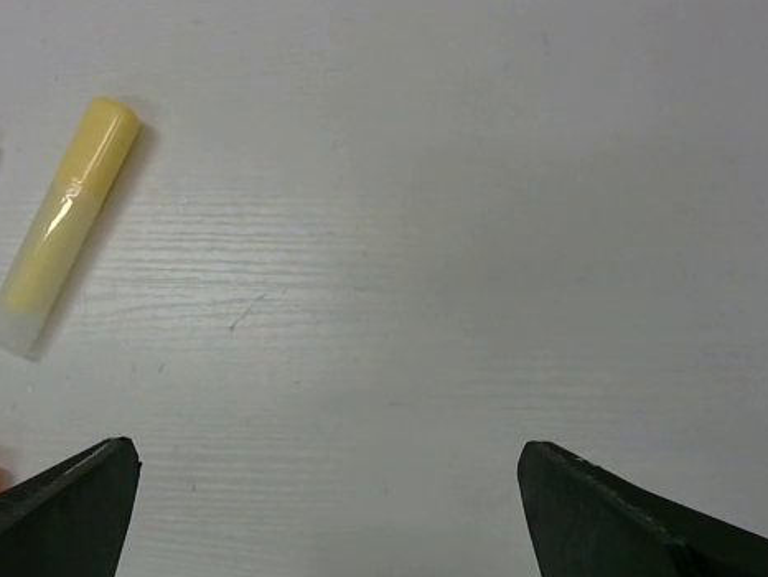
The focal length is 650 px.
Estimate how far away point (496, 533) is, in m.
0.249
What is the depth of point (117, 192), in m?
0.288
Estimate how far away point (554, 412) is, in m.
0.250
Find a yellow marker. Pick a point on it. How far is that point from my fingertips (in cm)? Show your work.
Where the fingertips would meet: at (324, 454), depth ≈ 14.9 cm
Yellow marker: at (107, 131), depth ≈ 27.4 cm
Forward = object depth - fingertip depth = 27.4 - 14.9 = 12.5 cm
Right of the fingertips ≈ -9.2 cm
Down from the fingertips ≈ -11.9 cm
Distance = sqrt(forward^2 + right^2 + down^2) = sqrt(12.5^2 + (-9.2)^2 + (-11.9)^2) = 19.6 cm
